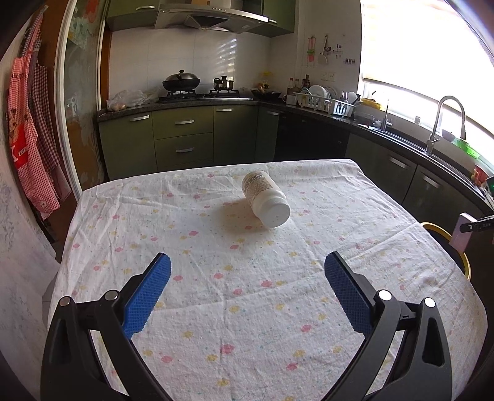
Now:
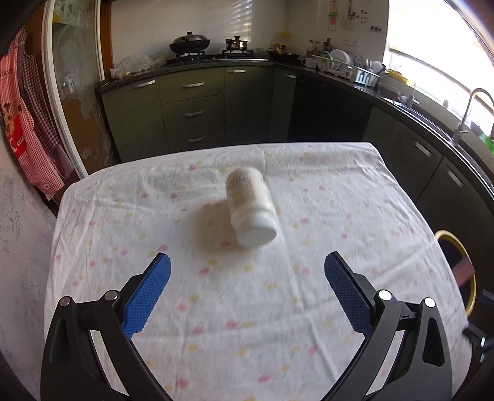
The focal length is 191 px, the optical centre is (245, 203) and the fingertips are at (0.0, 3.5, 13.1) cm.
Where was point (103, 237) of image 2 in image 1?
[129, 229]
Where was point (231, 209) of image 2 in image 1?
[252, 199]
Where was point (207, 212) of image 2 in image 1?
[228, 208]
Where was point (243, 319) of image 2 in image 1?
[275, 279]
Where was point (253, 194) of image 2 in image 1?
[269, 185]
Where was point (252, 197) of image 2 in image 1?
[269, 186]
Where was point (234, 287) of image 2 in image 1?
[262, 256]
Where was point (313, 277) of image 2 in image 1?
[323, 246]
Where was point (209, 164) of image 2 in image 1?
[225, 173]
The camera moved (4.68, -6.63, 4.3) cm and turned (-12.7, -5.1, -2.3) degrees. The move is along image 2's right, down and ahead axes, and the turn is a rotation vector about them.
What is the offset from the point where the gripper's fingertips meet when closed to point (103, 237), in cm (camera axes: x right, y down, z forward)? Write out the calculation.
In image 1: (129, 229)
Lens distortion: too large to triangulate
Estimated depth ≈ 19.0 cm
Right of the camera ≈ -18.1 cm
Down from the camera ≈ 4.4 cm
From the fingertips = (right, down, depth) - fingertips = (-18.1, 4.4, 19.0) - (0.0, 3.5, 13.1) = (-18.1, 0.9, 5.9) cm
Between the fingers? no
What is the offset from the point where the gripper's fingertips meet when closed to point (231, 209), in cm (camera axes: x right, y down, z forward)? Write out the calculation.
In image 1: (252, 199)
Lens distortion: small
Without the rotation = (252, 199) rotated by (12.7, 5.1, 2.3) degrees = (271, 156)
Parallax in y = 156 - 209 = -53 px
Pixels from centre = 156 - 203 = -47 px
Depth = (focal length * move down - pixels from centre * move ahead) / parallax = (191 * (-6.63) - (-47) * 4.3) / (-53) = (-1266.33 - (-202.1)) / (-53) = -1064.23 / (-53) = 20.1 cm
Right of the camera = (x - centre x) * depth / focal length = (231 - 245) * 20.1 / 191 = -1.5 cm
Down from the camera = (y - centre y) * depth / focal length = (209 - 203) * 20.1 / 191 = 0.6 cm
From the fingertips = (right, down, depth) - fingertips = (-1.5, 0.6, 20.1) - (0.0, 3.5, 13.1) = (-1.5, -2.9, 7.0) cm
Between the fingers? no
